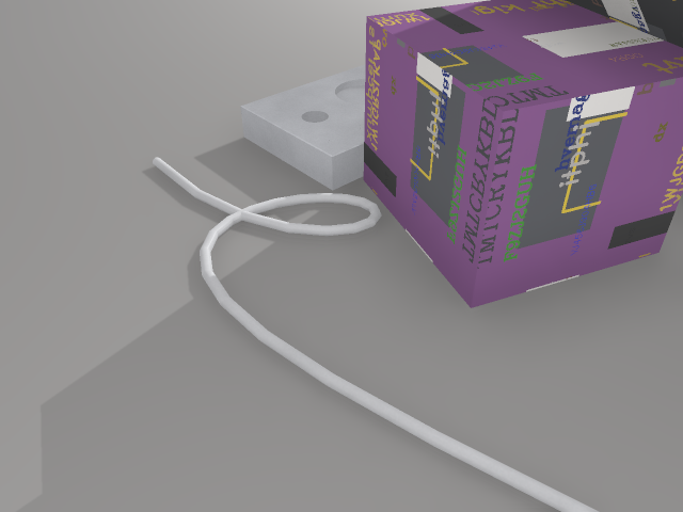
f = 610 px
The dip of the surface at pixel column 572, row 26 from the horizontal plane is 0°.
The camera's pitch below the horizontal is 38°.
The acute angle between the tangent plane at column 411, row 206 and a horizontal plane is 90°.
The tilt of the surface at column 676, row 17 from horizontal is 50°.
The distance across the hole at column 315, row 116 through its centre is 1.5 centimetres.
